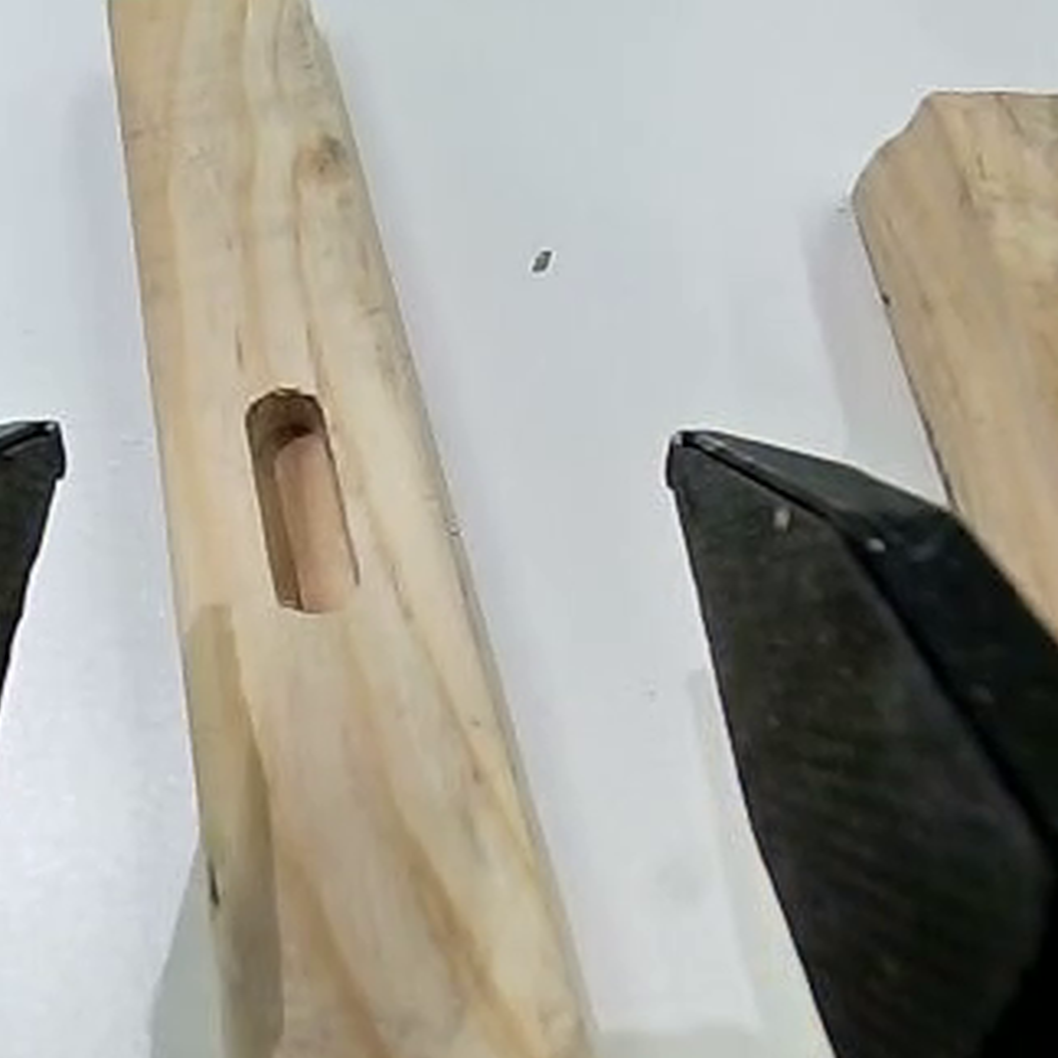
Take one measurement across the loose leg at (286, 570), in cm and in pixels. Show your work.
True size ≈ 3.8 cm
Endpoints: (174, 592), (460, 538)
Size in the image = √((460 − 174)² + (592 − 538)²) = 291 px
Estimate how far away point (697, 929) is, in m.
0.127
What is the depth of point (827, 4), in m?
0.215
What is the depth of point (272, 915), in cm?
11.0
